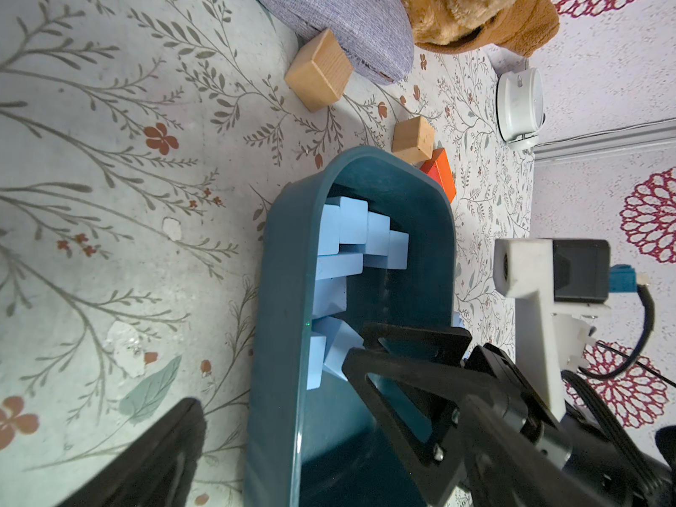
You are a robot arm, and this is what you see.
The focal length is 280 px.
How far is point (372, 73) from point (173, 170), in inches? Somewhere around 6.7 inches.
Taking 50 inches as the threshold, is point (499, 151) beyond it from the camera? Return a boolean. False
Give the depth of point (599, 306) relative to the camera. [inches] Roughly 5.7 inches.
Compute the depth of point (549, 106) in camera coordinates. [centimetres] Roughly 65.3 centimetres.
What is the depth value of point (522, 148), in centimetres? I'd estimate 52.9 centimetres.
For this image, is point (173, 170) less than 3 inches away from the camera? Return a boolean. False
